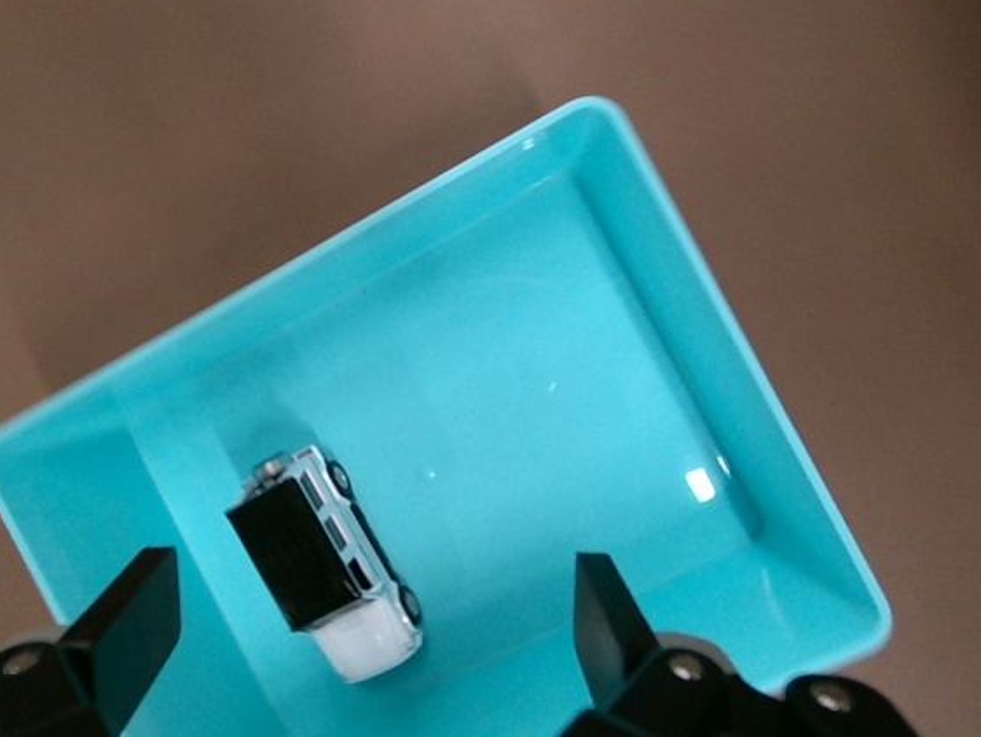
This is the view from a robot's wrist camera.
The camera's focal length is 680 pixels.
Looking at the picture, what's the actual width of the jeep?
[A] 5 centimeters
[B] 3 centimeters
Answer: [A] 5 centimeters
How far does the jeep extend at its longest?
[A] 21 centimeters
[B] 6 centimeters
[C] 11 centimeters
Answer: [C] 11 centimeters
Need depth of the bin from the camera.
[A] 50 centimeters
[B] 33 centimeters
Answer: [B] 33 centimeters
